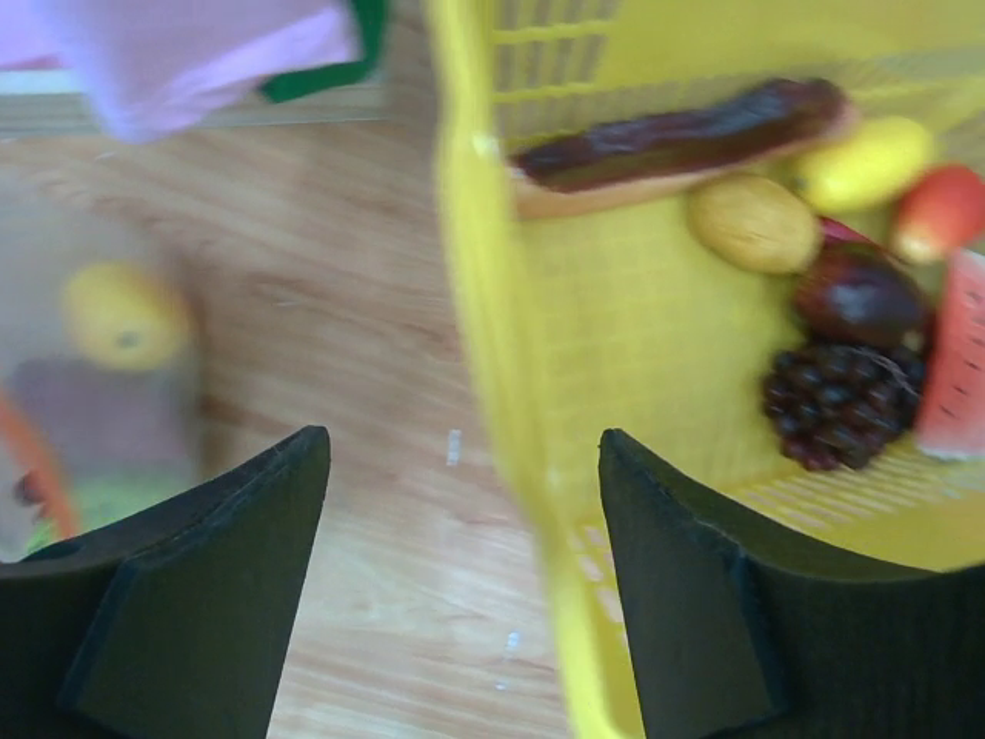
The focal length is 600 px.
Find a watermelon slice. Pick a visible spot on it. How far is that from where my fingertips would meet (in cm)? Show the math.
Where the fingertips would meet: at (461, 444), depth ≈ 14.9 cm
Watermelon slice: at (962, 354), depth ≈ 42.1 cm
Ahead = object depth - fingertip depth = 42.1 - 14.9 = 27.2 cm
Right of the fingertips ≈ 34.4 cm
Down from the fingertips ≈ -2.7 cm
Straight-line distance = √(ahead² + right² + down²) = √(27.2² + 34.4² + (-2.7)²) = 43.9 cm
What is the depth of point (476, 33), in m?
0.21
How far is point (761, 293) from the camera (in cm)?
45.9
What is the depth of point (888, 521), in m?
0.34
